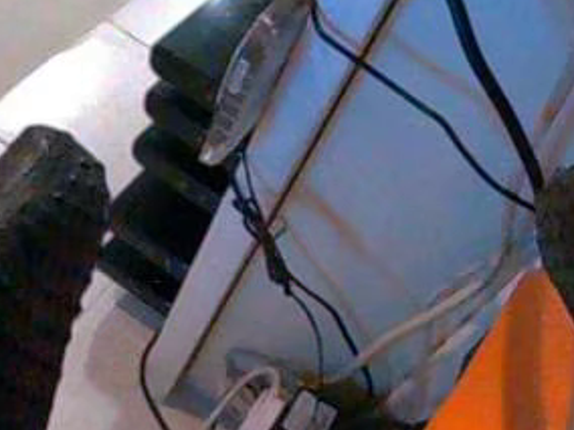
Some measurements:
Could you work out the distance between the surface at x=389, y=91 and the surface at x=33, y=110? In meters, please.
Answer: approximately 0.651 m
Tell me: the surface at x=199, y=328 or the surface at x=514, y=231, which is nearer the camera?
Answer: the surface at x=514, y=231
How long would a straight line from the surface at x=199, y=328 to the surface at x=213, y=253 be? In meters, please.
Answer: approximately 0.121 m
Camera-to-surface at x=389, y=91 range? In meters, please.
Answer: approximately 0.468 m
